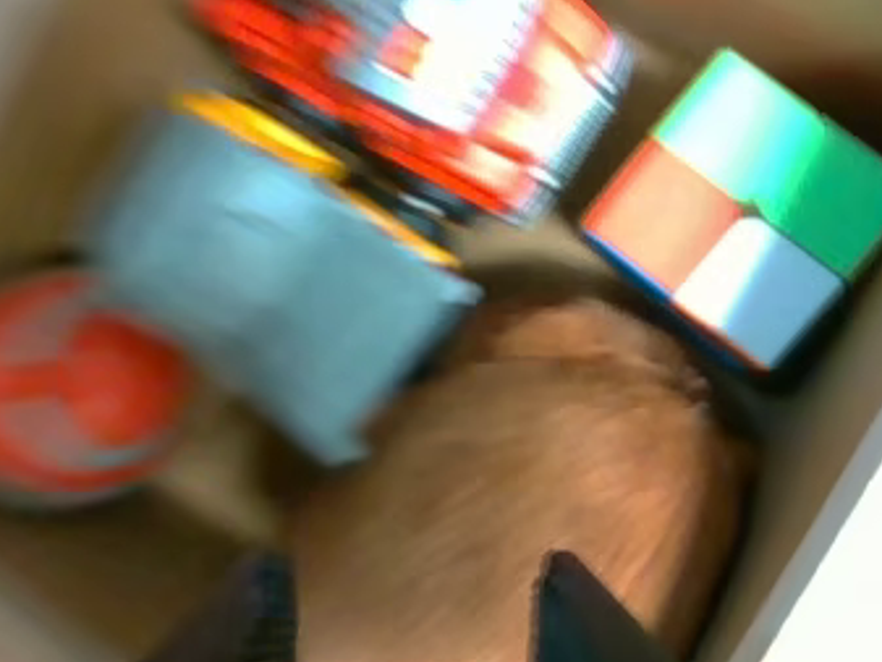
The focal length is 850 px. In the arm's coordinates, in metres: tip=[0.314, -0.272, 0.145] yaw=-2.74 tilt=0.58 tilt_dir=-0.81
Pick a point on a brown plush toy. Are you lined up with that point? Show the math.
Brown plush toy: at (558, 448)
Spot straight below the gripper: (475, 501)
Error right in the image ~ 0.015 m
Error up in the image ~ 0.011 m
Image right, in the arm's axes = (cos(yaw), sin(yaw)) = (cos(-2.74), sin(-2.74)) = (-0.920, -0.391)
Image up, in the arm's axes = (-sin(yaw), cos(yaw)) = (0.391, -0.920)
Move = error right * image right + error up * image up = 0.015 * (-0.920, -0.391) + 0.011 * (0.391, -0.920) = (-0.009, -0.016) m
New position = tip + move = (0.314, -0.272) + (-0.009, -0.016) = (0.305, -0.288) m
Distance to move = sqrt((-0.009)**2 + (-0.016)**2) = 0.018 m
Lined up (within 0.02 m)? 0.018 < 0.02, so yes
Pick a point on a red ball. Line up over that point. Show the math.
Red ball: at (58, 396)
Spot straight below the gripper: (475, 501)
Error right in the image ~ -0.092 m
Error up in the image ~ 0.018 m
Image right, in the arm's axes = (cos(yaw), sin(yaw)) = (cos(-2.74), sin(-2.74)) = (-0.920, -0.391)
Image up, in the arm's axes = (-sin(yaw), cos(yaw)) = (0.391, -0.920)
Move = error right * image right + error up * image up = -0.092 * (-0.920, -0.391) + 0.018 * (0.391, -0.920) = (0.092, 0.019) m
New position = tip + move = (0.314, -0.272) + (0.092, 0.019) = (0.406, -0.253) m
Distance to move = sqrt(0.092**2 + 0.019**2) = 0.094 m
Lined up to begin with (within 0.02 m)? 0.094 >= 0.02, so no
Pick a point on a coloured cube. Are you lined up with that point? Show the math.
Coloured cube: at (744, 215)
Spot straight below the gripper: (475, 501)
Error right in the image ~ 0.055 m
Error up in the image ~ 0.059 m
Image right, in the arm's axes = (cos(yaw), sin(yaw)) = (cos(-2.74), sin(-2.74)) = (-0.920, -0.391)
Image up, in the arm's axes = (-sin(yaw), cos(yaw)) = (0.391, -0.920)
Move = error right * image right + error up * image up = 0.055 * (-0.920, -0.391) + 0.059 * (0.391, -0.920) = (-0.028, -0.076) m
New position = tip + move = (0.314, -0.272) + (-0.028, -0.076) = (0.286, -0.348) m
Distance to move = sqrt((-0.028)**2 + (-0.076)**2) = 0.081 m
Lined up (within 0.02 m)? 0.081 >= 0.02, so no
